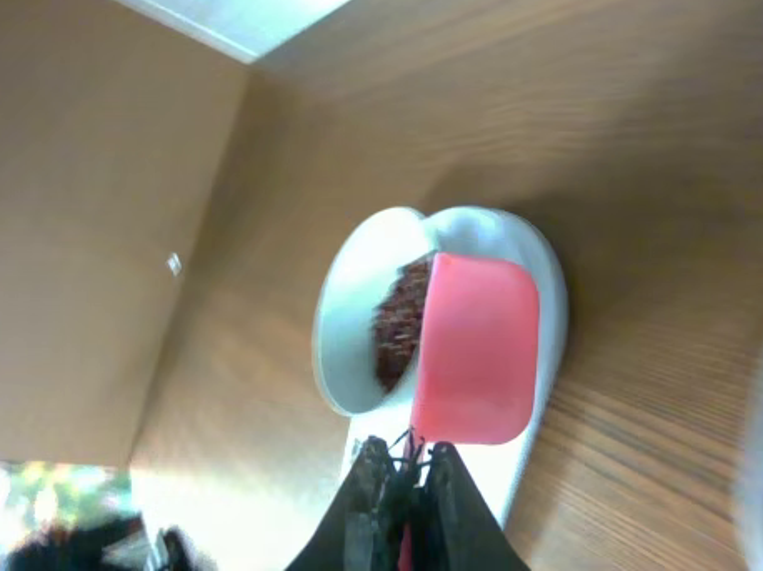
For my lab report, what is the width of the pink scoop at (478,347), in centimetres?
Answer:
2.2 centimetres
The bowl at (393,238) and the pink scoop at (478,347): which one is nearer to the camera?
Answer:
The pink scoop
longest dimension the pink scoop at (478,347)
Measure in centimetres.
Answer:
3.4 centimetres
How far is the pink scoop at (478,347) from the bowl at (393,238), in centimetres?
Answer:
24.6 centimetres
